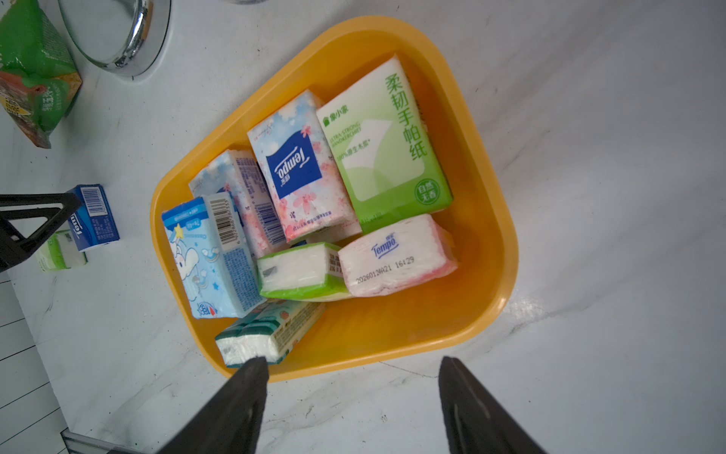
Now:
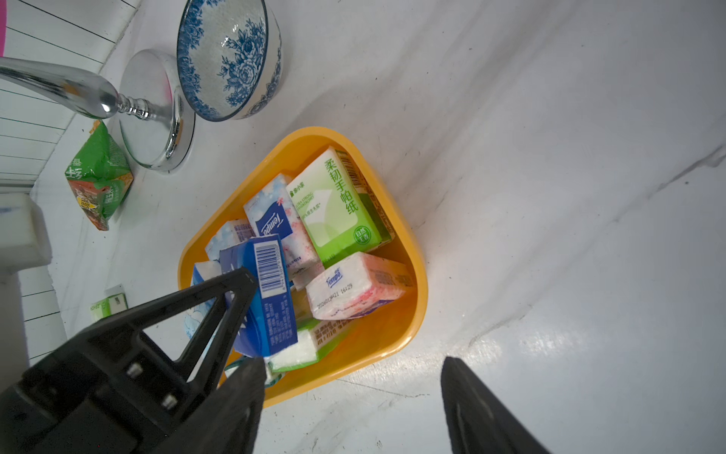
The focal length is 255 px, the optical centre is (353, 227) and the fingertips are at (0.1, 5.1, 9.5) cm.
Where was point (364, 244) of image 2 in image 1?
[428, 204]
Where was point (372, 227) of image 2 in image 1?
[442, 181]
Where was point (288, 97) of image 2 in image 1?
out of view
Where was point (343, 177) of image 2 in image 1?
[410, 105]
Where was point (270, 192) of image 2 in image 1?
[291, 117]
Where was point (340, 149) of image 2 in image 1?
[409, 60]
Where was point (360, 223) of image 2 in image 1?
[426, 175]
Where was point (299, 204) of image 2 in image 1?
[336, 138]
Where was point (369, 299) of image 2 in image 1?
[429, 278]
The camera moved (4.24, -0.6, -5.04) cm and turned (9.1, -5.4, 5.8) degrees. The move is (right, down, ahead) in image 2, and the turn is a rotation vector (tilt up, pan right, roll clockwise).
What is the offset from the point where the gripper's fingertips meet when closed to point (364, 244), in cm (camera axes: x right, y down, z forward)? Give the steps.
Same point in image 1: (428, 204)
Lens distortion: small
Without the rotation = (428, 204) rotated by (-9.1, 5.4, -5.8) degrees = (454, 236)
Shift in x = 454 - 364 = 90 px
Pixels from centre = 454 - 353 = 101 px
Depth = (focal length · move right - pixels from centre · move ahead) / shift = (255 · 4.24 - 101 · (-5.04)) / 90 = (1081.2 - (-509.04)) / 90 = 1590.24 / 90 = 17.7 cm
Right of the camera = (x - centre x) · depth / focal length = (364 - 353) · 17.7 / 255 = 0.8 cm
Down from the camera = (y - centre y) · depth / focal length = (244 - 227) · 17.7 / 255 = 1.2 cm
From the fingertips = (right, down, depth) - fingertips = (0.8, 1.2, 17.7) - (0.1, 5.1, 9.5) = (0.7, -3.9, 8.2) cm
Between the fingers? no
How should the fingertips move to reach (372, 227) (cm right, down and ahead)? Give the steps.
Same point in image 1: (442, 181)
Lens distortion: small
Without the rotation = (442, 181) rotated by (-9.1, 5.4, -5.8) degrees = (465, 211)
Shift in x = 465 - 372 = 93 px
Pixels from centre = 465 - 353 = 112 px
Depth = (focal length · move right - pixels from centre · move ahead) / shift = (255 · 4.24 - 112 · (-5.04)) / 93 = (1081.2 - (-564.48)) / 93 = 1645.68 / 93 = 17.7 cm
Right of the camera = (x - centre x) · depth / focal length = (372 - 353) · 17.7 / 255 = 1.3 cm
Down from the camera = (y - centre y) · depth / focal length = (227 - 227) · 17.7 / 255 = 0.0 cm
From the fingertips = (right, down, depth) - fingertips = (1.3, 0.0, 17.7) - (0.1, 5.1, 9.5) = (1.2, -5.1, 8.2) cm
Between the fingers? no
